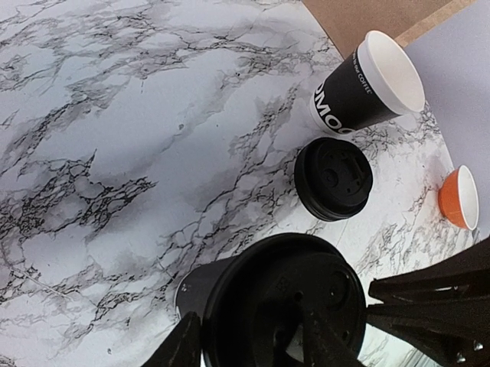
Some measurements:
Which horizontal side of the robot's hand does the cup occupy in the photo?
right
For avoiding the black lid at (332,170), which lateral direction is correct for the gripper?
left
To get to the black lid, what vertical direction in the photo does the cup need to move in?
down
